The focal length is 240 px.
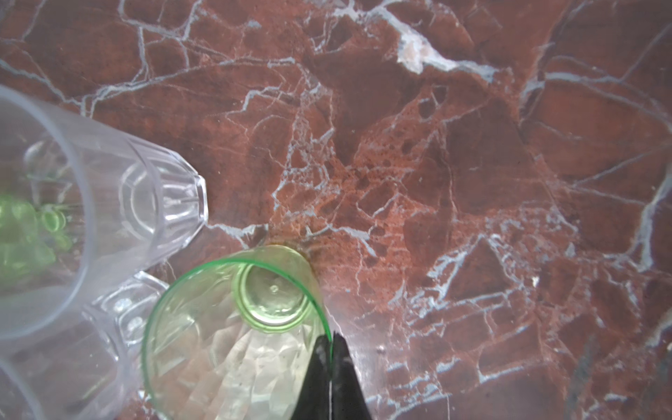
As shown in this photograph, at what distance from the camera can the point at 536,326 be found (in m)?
0.166

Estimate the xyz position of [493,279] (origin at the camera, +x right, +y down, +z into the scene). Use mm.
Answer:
(116, 44, 164)

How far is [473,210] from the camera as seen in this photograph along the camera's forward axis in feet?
0.528

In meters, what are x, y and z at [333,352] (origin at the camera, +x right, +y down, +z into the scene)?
(0.002, 0.046, 0.082)

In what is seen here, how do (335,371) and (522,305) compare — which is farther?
(522,305)

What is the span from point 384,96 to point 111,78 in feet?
0.616

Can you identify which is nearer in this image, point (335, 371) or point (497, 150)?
point (335, 371)

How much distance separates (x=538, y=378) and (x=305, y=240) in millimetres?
191

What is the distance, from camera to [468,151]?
158 millimetres

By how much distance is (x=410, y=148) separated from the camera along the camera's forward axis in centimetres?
15.9

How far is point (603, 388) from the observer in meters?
0.168

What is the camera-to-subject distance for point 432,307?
0.168 meters

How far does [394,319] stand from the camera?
17.0 cm

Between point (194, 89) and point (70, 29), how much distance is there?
0.094 m

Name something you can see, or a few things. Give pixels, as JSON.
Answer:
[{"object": "small light green glass", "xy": [225, 349]}]

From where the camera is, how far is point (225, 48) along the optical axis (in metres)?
0.159

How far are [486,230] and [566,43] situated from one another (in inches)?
4.70
